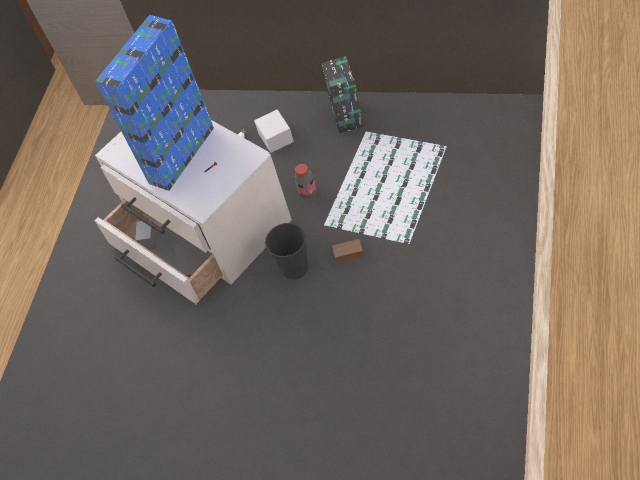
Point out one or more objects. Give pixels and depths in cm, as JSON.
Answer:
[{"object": "bottle", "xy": [304, 181], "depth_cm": 209.0}]

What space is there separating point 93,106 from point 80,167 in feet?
1.012

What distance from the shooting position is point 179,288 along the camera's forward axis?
1.995 metres

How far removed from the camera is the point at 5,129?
3325 millimetres

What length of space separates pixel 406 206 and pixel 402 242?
0.334 ft

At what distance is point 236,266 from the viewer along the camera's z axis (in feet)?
6.622

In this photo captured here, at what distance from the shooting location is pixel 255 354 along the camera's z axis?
192.3cm

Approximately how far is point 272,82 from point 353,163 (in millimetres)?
598

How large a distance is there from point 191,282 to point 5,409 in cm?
49.4

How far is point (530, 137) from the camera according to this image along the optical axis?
2.135 metres

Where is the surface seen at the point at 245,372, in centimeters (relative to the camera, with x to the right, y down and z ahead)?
(-16.0, 28.4, 190.2)

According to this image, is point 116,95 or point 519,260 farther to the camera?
point 519,260

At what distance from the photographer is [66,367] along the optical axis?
1.983 meters

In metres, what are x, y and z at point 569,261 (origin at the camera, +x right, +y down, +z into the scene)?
(0.774, 0.067, 2.752)

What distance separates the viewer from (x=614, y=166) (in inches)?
115.19

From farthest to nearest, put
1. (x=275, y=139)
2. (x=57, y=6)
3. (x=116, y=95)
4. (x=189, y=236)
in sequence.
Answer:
1. (x=57, y=6)
2. (x=275, y=139)
3. (x=189, y=236)
4. (x=116, y=95)

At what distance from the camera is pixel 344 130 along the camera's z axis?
223.7 centimetres

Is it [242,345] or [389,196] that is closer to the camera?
[242,345]
